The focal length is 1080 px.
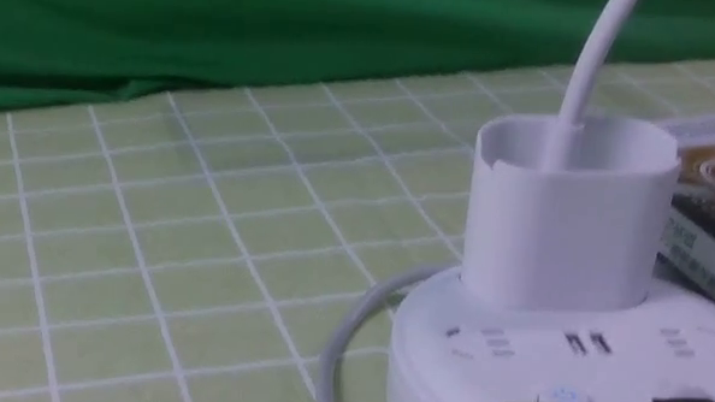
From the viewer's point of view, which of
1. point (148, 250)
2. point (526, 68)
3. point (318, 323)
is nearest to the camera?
point (318, 323)

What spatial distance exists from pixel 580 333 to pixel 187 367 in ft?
0.476

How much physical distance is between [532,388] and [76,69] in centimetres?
37.1

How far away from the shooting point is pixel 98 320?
0.439 meters

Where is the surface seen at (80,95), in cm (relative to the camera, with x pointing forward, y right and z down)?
(63.3, -16.4, -6.3)

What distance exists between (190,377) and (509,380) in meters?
0.119

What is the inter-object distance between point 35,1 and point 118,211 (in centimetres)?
16.6

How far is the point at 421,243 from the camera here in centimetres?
51.4

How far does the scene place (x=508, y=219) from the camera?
0.398 m

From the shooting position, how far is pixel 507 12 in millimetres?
691

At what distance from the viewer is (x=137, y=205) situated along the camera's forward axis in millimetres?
527

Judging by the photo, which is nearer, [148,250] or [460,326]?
[460,326]

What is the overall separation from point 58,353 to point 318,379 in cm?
10.3

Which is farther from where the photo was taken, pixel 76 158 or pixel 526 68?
pixel 526 68

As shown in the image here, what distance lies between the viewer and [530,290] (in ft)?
1.343

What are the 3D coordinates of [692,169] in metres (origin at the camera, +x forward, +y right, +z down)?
(0.513, 0.147, -0.014)

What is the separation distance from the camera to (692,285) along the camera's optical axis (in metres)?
0.471

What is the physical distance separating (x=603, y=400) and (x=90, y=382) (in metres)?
0.182

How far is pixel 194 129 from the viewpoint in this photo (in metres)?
0.605

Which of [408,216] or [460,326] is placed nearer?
[460,326]

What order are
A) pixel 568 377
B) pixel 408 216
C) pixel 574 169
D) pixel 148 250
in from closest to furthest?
pixel 568 377 < pixel 574 169 < pixel 148 250 < pixel 408 216

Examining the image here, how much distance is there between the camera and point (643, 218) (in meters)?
0.403

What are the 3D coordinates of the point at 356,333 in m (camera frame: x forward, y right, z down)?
(0.444, 0.000, 0.054)
